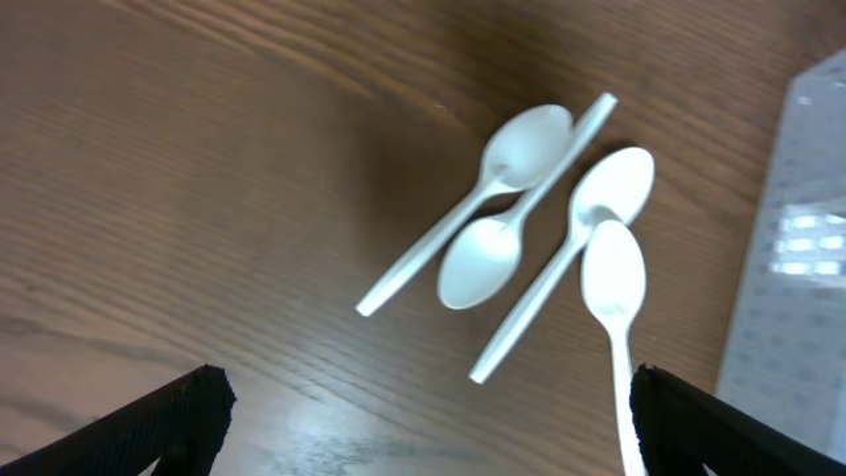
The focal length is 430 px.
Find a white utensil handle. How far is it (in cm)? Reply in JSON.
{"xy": [521, 316], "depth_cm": 25.6}
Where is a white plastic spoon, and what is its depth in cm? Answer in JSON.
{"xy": [615, 187], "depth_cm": 25.5}
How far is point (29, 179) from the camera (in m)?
0.24
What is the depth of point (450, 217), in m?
0.26
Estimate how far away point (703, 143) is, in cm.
27.3
